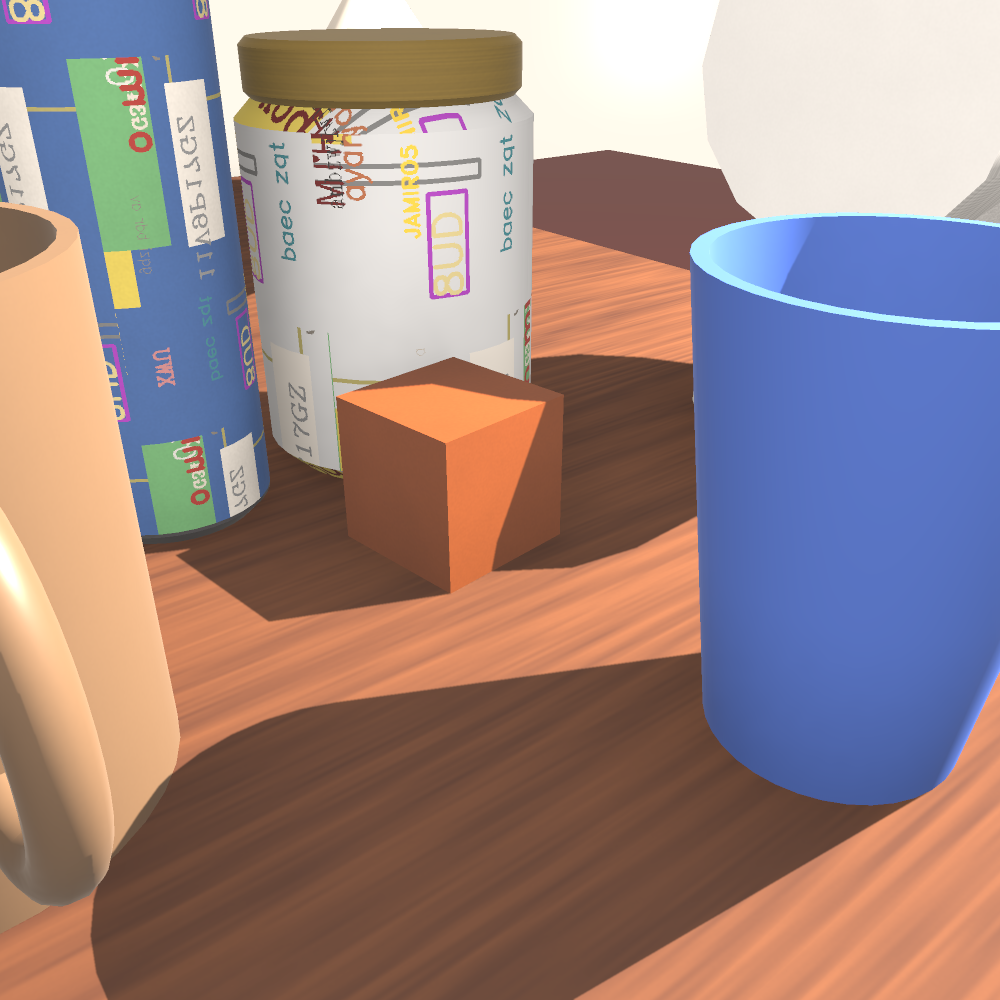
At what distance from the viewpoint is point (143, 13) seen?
20.0 centimetres

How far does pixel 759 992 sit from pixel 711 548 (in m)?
0.07

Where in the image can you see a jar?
[383,213]

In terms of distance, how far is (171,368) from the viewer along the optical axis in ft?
0.76

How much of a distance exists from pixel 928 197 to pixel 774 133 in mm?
47

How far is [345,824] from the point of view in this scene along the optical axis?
0.17m

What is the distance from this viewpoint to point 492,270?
262 mm

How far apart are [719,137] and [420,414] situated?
0.13m

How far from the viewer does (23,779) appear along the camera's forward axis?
0.10 metres

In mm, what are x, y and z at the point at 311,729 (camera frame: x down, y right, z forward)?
(45, -37, 191)

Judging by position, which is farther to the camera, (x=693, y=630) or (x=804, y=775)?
(x=693, y=630)

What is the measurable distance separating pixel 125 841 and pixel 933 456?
0.14 metres

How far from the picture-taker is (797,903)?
0.15 m

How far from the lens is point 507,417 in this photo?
22.7 centimetres

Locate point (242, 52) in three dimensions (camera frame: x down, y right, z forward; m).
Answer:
(-0.113, -0.065, 0.247)

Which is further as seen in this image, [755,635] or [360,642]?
[360,642]

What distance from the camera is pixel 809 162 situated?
260 mm

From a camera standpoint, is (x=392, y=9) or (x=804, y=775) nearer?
(x=804, y=775)

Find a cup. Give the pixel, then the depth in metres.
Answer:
(847, 495), 0.140 metres
